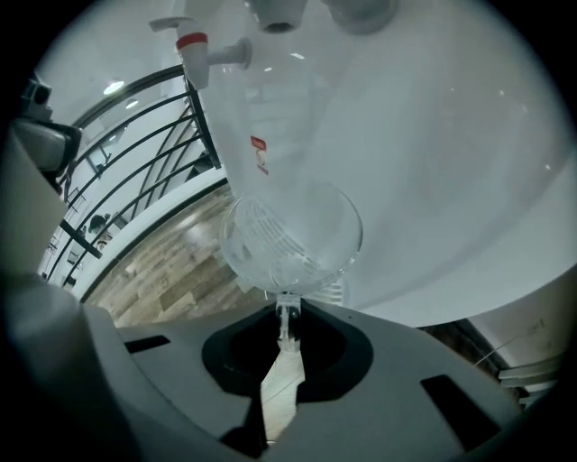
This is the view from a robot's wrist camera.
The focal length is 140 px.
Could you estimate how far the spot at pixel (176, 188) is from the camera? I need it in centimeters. 104.7
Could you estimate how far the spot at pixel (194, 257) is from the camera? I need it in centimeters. 68.0
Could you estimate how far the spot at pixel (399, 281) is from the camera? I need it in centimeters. 8.0
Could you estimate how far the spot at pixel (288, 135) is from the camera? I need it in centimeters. 8.7
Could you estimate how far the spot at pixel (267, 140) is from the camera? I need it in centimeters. 10.9
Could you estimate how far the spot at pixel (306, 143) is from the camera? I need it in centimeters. 8.1
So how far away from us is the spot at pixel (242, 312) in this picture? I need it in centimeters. 7.9
